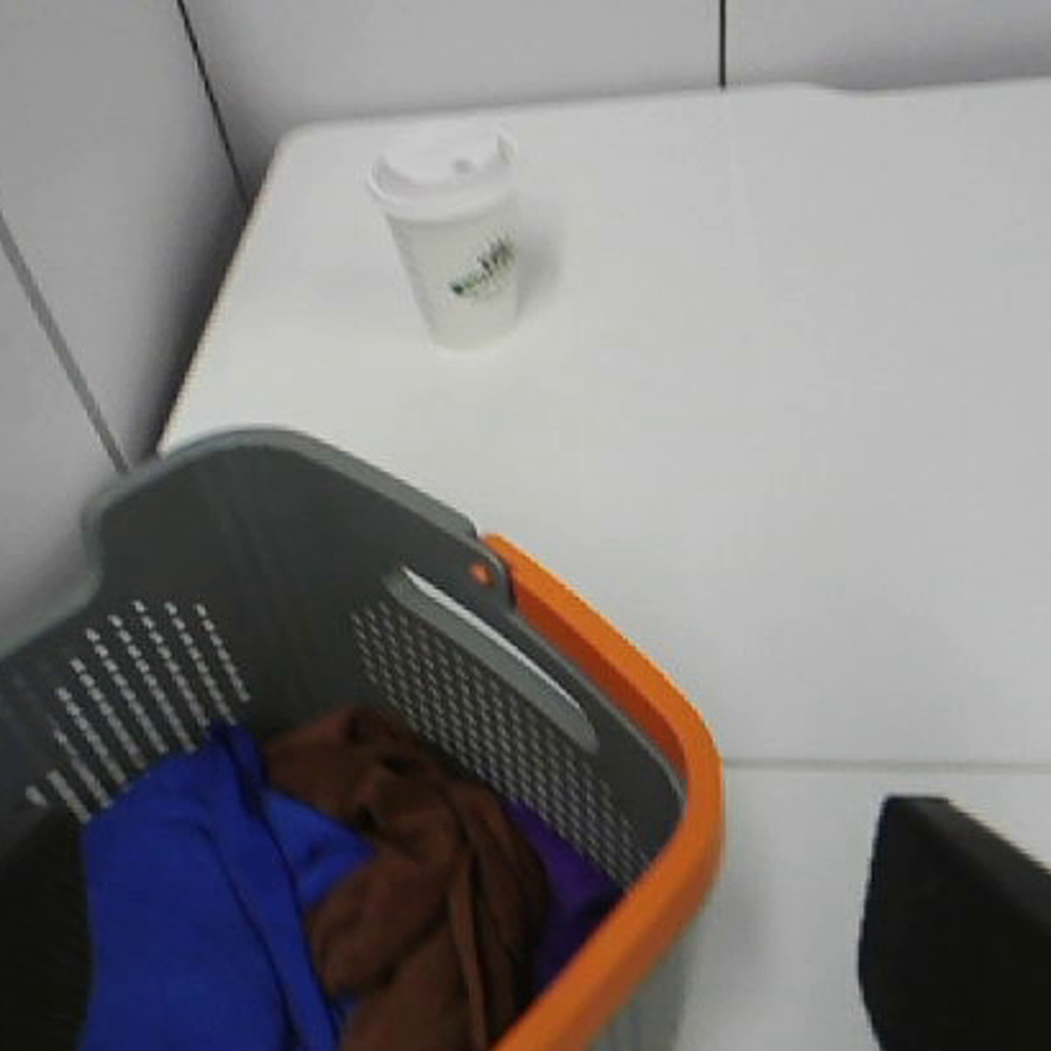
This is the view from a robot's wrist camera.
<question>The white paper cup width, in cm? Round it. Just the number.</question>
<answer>7</answer>
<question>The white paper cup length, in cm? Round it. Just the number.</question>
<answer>13</answer>
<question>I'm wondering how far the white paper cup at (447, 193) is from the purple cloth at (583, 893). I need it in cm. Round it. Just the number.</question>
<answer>41</answer>
